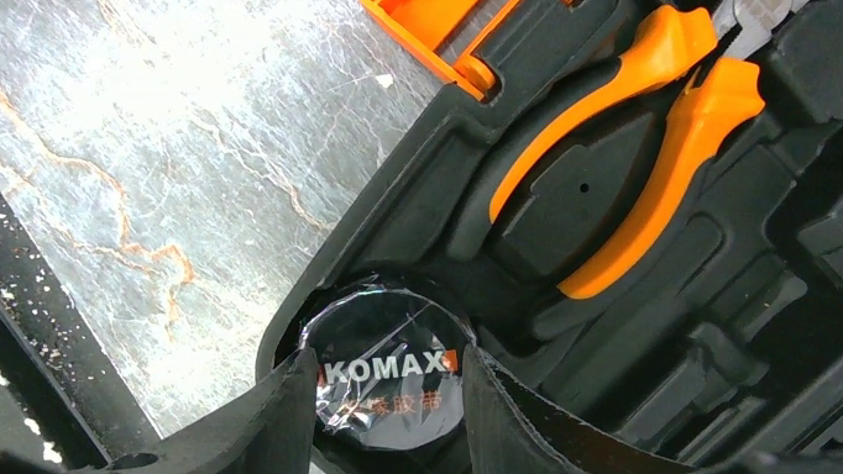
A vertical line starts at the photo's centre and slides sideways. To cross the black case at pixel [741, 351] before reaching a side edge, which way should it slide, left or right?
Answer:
right
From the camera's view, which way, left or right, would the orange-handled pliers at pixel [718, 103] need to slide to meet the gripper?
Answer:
left
